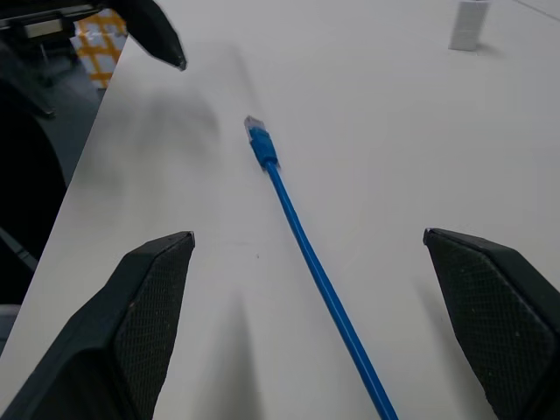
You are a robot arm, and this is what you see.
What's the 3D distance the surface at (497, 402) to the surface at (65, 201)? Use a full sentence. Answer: Taking depth into account, the surface at (497, 402) and the surface at (65, 201) are 7.9 in apart.
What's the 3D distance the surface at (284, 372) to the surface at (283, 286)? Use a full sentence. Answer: Taking depth into account, the surface at (284, 372) and the surface at (283, 286) are 1.3 in apart.
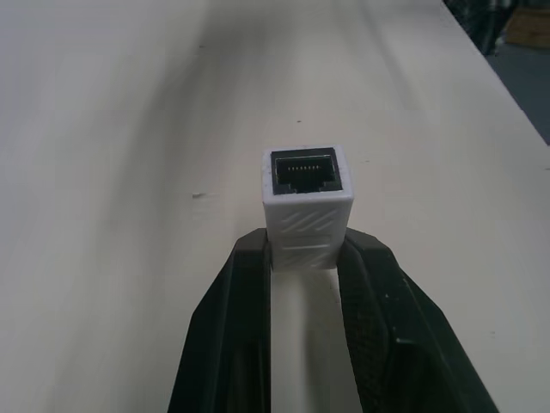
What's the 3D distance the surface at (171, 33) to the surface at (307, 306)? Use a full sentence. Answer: Taking depth into account, the surface at (171, 33) and the surface at (307, 306) are 8.6 in apart.
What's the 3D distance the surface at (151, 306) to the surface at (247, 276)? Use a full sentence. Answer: Taking depth into account, the surface at (151, 306) and the surface at (247, 276) are 2.1 in apart.
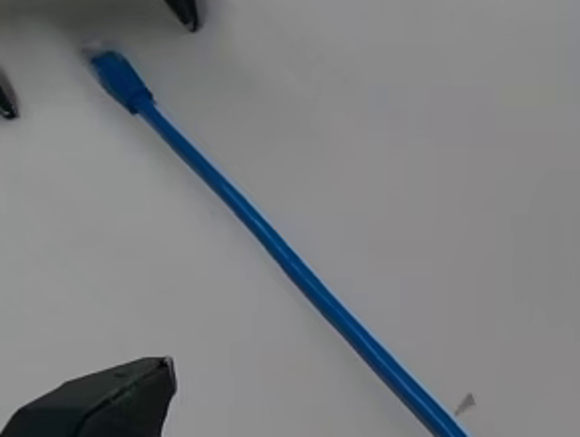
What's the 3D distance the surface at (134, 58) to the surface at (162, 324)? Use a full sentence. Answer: Taking depth into account, the surface at (134, 58) and the surface at (162, 324) are 4.7 in apart.
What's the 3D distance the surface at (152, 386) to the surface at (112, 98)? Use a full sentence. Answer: Taking depth into account, the surface at (152, 386) and the surface at (112, 98) are 7.7 in apart.
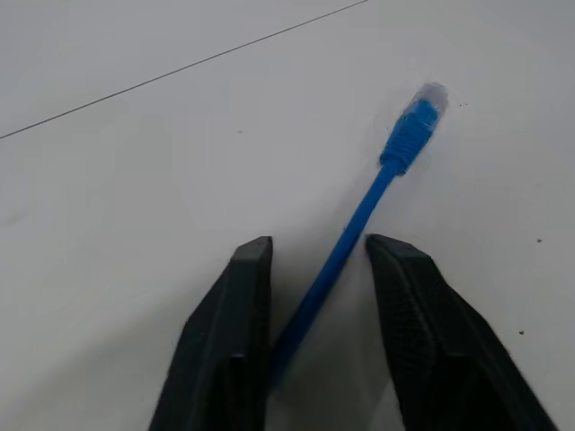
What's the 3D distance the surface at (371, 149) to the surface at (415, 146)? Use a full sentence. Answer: Taking depth into account, the surface at (371, 149) and the surface at (415, 146) are 0.6 in apart.
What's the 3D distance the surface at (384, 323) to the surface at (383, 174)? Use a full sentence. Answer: Taking depth into account, the surface at (384, 323) and the surface at (383, 174) are 1.9 in apart.
